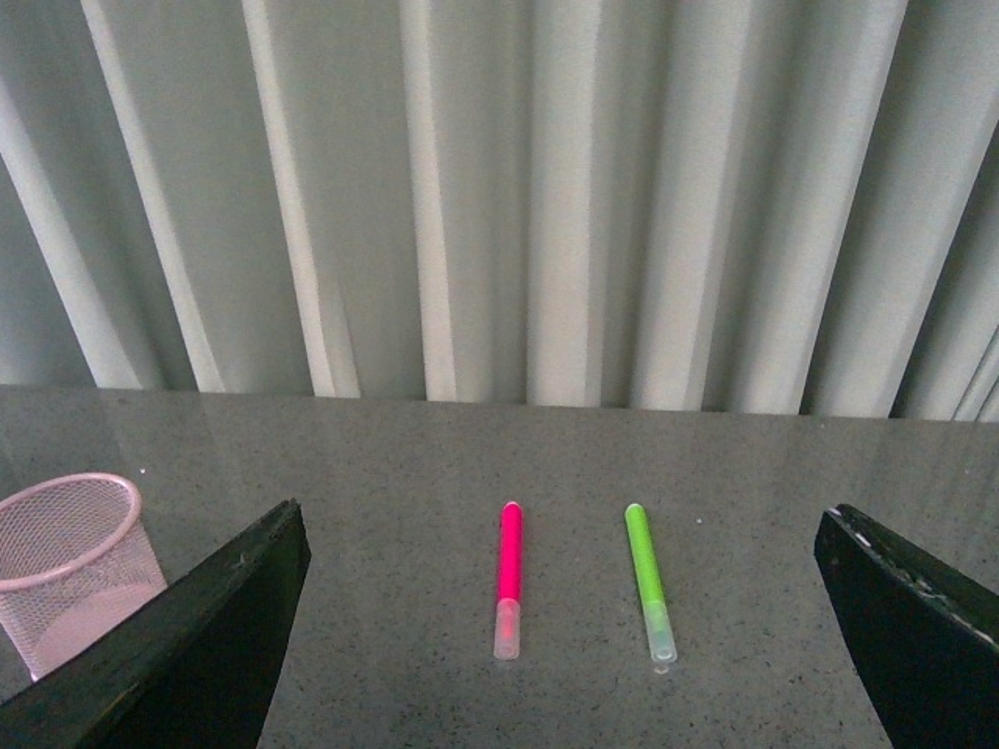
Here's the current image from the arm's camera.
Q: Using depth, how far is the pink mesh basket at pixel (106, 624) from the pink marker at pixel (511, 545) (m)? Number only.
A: 0.251
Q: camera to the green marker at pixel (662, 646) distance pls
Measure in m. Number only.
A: 0.382
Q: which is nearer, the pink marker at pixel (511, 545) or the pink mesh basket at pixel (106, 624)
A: pink mesh basket
